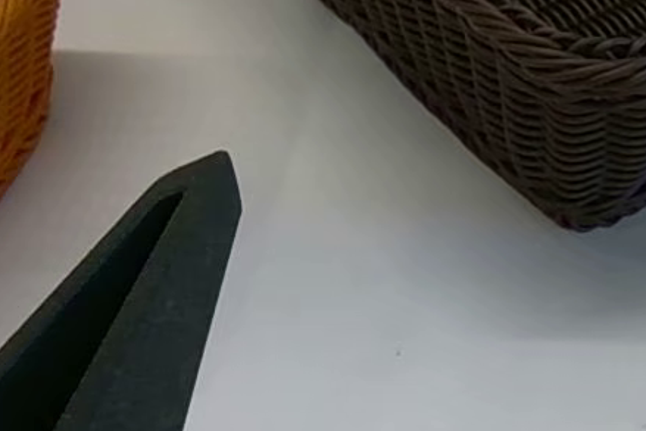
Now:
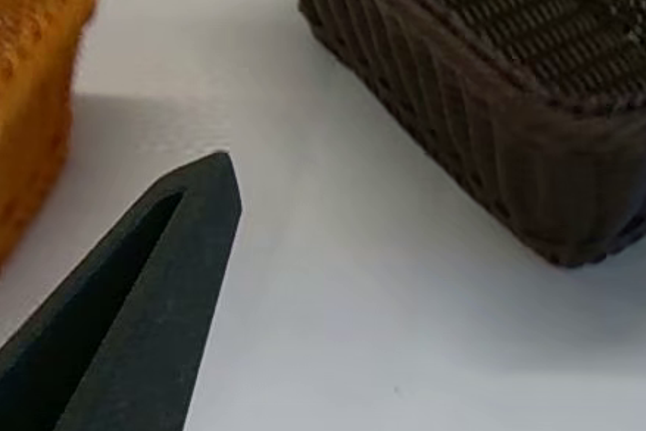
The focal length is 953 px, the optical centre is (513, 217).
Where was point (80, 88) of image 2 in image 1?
[61, 44]
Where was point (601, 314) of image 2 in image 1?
[615, 278]
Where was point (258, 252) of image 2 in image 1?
[249, 213]
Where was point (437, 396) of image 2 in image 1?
[440, 365]
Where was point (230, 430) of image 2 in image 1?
[217, 401]
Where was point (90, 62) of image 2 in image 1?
[69, 14]
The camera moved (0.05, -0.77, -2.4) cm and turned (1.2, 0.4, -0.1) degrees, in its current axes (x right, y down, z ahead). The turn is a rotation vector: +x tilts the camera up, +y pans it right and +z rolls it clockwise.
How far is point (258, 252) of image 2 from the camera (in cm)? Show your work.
In image 1: (249, 213)
Lens distortion: small
Corrected for the turn = (249, 213) rotated by (-1.2, -0.4, 0.1) degrees = (242, 233)
Disparity in y = 233 - 252 = -19 px
Pixels from centre = 233 - 217 = 16 px
Depth = (focal length * move down - pixels from centre * move ahead) / disparity = (953 * (-0.77) - 16 * (-2.4)) / (-19) = (-733.81 - (-38.4)) / (-19) = -695.41 / (-19) = 36.6 cm
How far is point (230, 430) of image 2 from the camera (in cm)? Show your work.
In image 1: (217, 401)
Lens distortion: small
Corrected for the turn = (217, 401) rotated by (-1.2, -0.4, 0.1) degrees = (208, 422)
Disparity in x = 208 - 230 = -22 px
Pixels from centre = 208 - 513 = -305 px
Depth = (focal length * move right - pixels from centre * move ahead) / disparity = (953 * 0.05 - (-305) * (-2.4)) / (-22) = (47.65 - 732) / (-22) = -684.35 / (-22) = 31.1 cm
